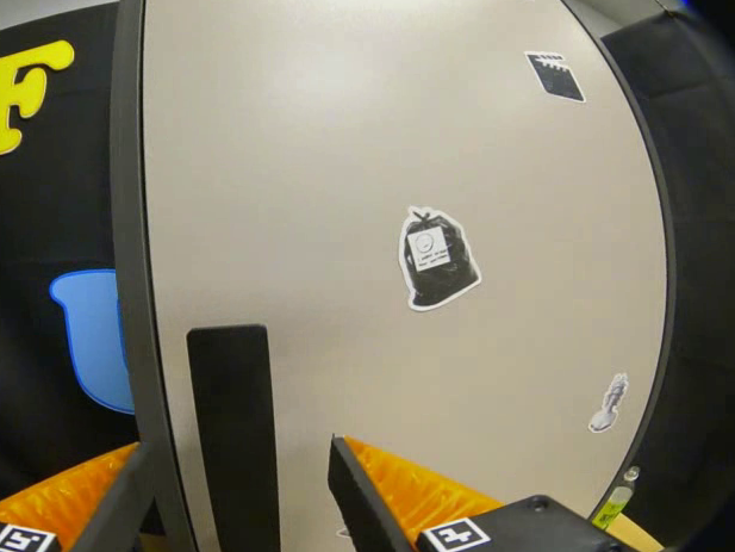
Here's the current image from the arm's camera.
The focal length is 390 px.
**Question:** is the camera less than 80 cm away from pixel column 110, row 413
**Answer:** Yes

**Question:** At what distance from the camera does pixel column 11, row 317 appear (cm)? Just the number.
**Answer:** 49.2

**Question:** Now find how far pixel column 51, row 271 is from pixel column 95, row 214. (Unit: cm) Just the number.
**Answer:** 14.9

